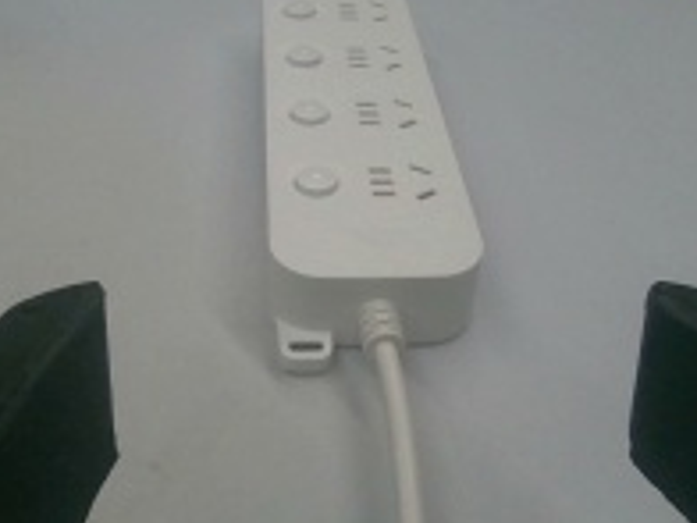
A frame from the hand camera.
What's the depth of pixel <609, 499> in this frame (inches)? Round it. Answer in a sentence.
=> The camera sees pixel <609, 499> at a depth of 9 inches.
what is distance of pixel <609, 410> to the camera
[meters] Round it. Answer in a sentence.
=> The distance between the lens and pixel <609, 410> is 0.24 meters.
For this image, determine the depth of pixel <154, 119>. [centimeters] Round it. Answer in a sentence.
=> From where the picture was taken, pixel <154, 119> is about 33 centimeters away.
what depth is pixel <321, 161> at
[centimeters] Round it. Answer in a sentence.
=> The distance between the lens and pixel <321, 161> is 27 centimeters.
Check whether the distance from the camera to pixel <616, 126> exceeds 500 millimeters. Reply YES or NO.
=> NO.
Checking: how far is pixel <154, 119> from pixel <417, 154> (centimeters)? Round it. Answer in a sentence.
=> The straight-line distance between pixel <154, 119> and pixel <417, 154> is 13 centimeters.
